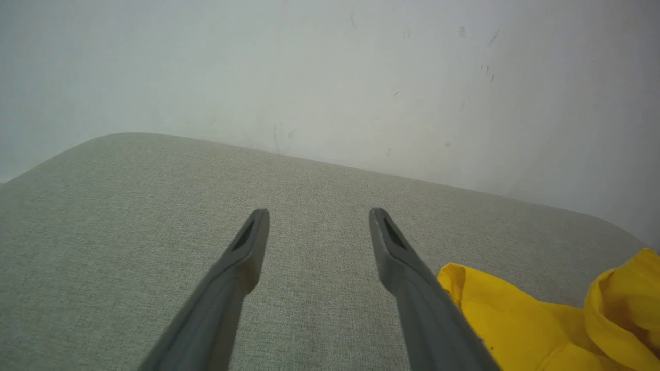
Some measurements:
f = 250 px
garment pixel: (x=541, y=325)
depth reading for the spot at (x=217, y=75) (cm): 52.7
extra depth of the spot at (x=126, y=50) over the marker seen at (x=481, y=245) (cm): Not visible.
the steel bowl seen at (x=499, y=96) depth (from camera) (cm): Not in frame.
